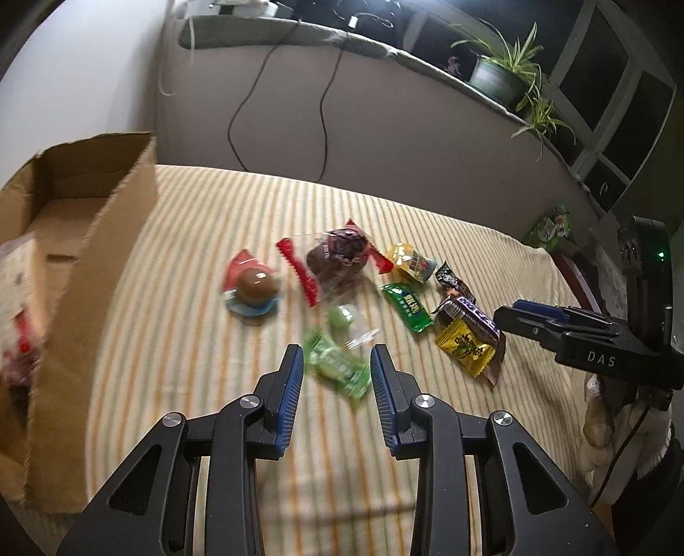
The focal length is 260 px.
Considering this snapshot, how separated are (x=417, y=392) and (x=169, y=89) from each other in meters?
0.637

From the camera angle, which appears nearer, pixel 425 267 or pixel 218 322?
pixel 218 322

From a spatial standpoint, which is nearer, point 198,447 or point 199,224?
point 198,447

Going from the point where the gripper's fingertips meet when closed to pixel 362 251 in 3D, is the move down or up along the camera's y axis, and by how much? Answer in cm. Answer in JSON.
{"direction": "up", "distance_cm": 5.8}

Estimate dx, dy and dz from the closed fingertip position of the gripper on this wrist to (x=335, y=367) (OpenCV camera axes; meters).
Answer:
(-0.001, 0.015, 0.021)

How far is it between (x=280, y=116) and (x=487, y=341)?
52.5 cm

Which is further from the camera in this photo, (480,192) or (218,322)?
(480,192)

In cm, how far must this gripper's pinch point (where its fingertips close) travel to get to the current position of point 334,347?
3.2

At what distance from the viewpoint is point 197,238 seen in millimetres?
181

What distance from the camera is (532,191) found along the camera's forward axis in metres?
0.621

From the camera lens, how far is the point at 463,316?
0.622ft

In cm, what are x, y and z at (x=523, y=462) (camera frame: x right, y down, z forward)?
(5.3, 5.1, 4.7)

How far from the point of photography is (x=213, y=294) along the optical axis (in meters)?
0.159

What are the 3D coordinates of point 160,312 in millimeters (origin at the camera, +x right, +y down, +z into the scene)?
(-112, 18, 138)

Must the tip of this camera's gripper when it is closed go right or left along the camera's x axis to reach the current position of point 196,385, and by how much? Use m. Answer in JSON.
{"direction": "left", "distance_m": 0.077}

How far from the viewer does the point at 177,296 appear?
0.487 ft

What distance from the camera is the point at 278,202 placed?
0.766ft

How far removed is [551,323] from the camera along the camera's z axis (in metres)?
0.135

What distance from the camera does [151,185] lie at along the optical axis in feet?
0.529

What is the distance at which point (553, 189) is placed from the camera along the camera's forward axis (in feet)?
1.988

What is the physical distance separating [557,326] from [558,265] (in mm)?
799

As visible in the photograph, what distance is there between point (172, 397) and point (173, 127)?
1.893 feet

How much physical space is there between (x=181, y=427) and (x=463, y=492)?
3.14 inches

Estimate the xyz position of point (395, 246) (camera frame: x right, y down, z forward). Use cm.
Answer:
(5.1, -3.3, 22.8)

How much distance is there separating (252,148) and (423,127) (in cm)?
38.0

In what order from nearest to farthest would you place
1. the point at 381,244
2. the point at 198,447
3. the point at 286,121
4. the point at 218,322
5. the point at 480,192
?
the point at 198,447 < the point at 218,322 < the point at 381,244 < the point at 286,121 < the point at 480,192

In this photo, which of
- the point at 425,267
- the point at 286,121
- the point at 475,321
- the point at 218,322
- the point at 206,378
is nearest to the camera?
the point at 206,378
